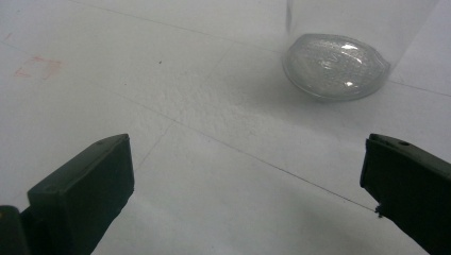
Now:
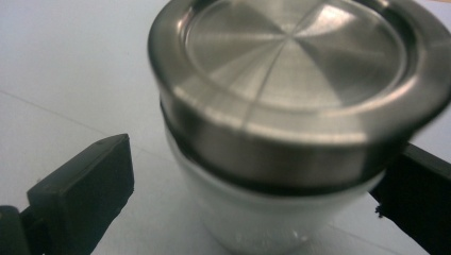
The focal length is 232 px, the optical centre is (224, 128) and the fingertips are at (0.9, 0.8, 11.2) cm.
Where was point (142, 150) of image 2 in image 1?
[234, 42]
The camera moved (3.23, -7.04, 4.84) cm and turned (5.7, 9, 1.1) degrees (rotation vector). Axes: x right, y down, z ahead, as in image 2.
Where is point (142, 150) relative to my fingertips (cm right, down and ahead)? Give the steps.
In image 1: (234, 42)
Lens distortion: small
With the camera's turn undone = (234, 42) rotated by (-5.7, -9, -1.1) degrees = (196, 67)
Disparity in y = 67 - 150 = -83 px
Pixels from centre = 67 - 128 = -61 px
Depth = (focal length * move down - pixels from centre * move ahead) / disparity = (232 * (-7.04) - (-61) * 4.84) / (-83) = (-1633.28 - (-295.24)) / (-83) = -1338.04 / (-83) = 16.1 cm
Right of the camera = (x - centre x) * depth / focal length = (142 - 224) * 16.1 / 232 = -5.7 cm
Down from the camera = (y - centre y) * depth / focal length = (150 - 128) * 16.1 / 232 = 1.5 cm
Offset = (right, down, depth) - fingertips = (-5.7, 1.5, 16.1) - (0.9, 0.8, 11.2) = (-6.6, 0.7, 4.9) cm
Between the fingers? no
